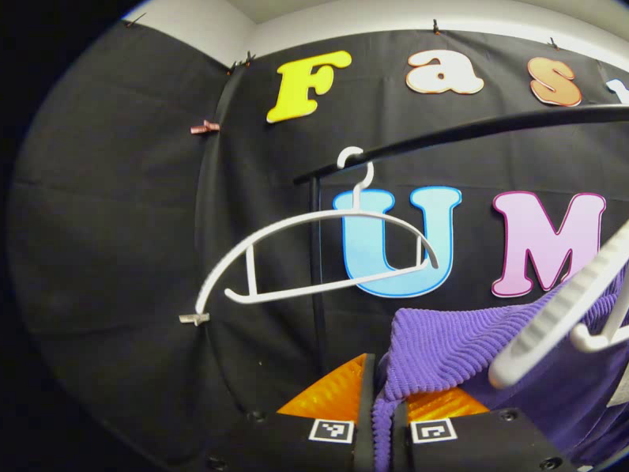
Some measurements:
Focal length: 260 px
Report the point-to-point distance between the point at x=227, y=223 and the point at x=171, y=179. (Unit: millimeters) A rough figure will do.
That's roughly 275 millimetres.

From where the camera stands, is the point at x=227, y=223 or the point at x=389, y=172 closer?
The point at x=389, y=172, by the look of it.

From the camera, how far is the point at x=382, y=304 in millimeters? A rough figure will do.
I'd estimate 585 millimetres.

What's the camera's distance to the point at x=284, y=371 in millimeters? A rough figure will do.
Maybe 707 millimetres.

